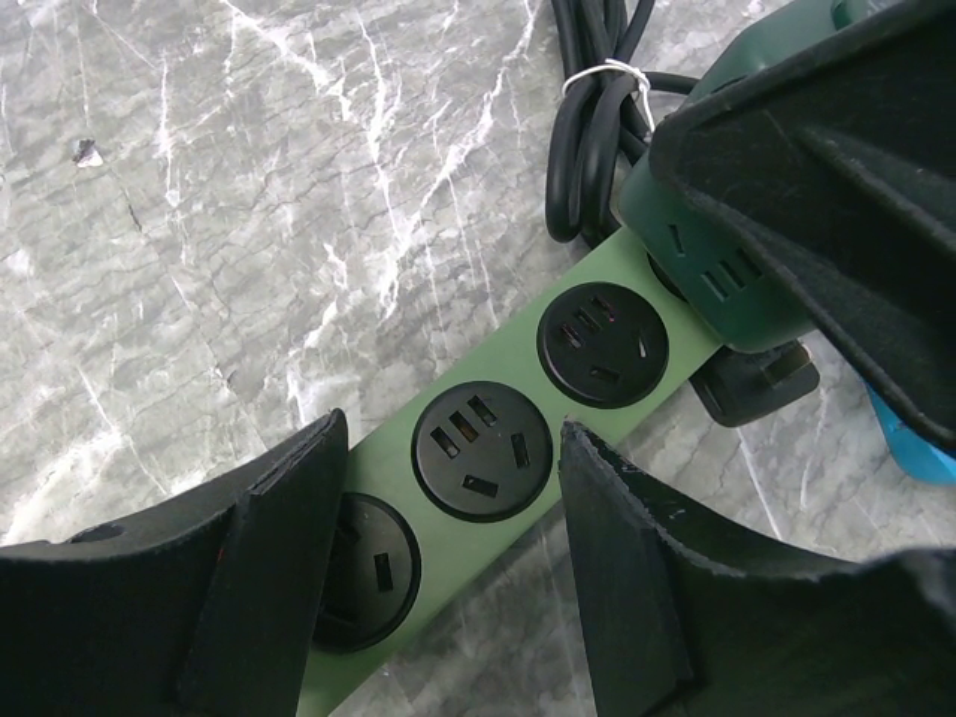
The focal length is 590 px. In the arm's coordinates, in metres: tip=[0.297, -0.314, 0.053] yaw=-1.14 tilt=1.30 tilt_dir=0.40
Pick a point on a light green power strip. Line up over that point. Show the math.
Light green power strip: at (502, 448)
Where the gripper would land: (452, 433)
Error right in the picture ≈ 0.013 m
Error up in the picture ≈ -0.003 m
Picture right, in the arm's axes = (cos(yaw), sin(yaw)) = (cos(-1.14), sin(-1.14)) = (0.418, -0.909)
Picture up, in the arm's axes = (-sin(yaw), cos(yaw)) = (0.909, 0.418)
Move = error right × picture right + error up × picture up = 0.013 × (0.418, -0.909) + (-0.003) × (0.909, 0.418) = (0.003, -0.013) m
New position = tip + move = (0.297, -0.314) + (0.003, -0.013) = (0.300, -0.327) m
Distance to move = √(0.003² + (-0.013)²) = 0.013 m
Lined up before moving (within 0.02 m)? 0.013 < 0.02, so yes
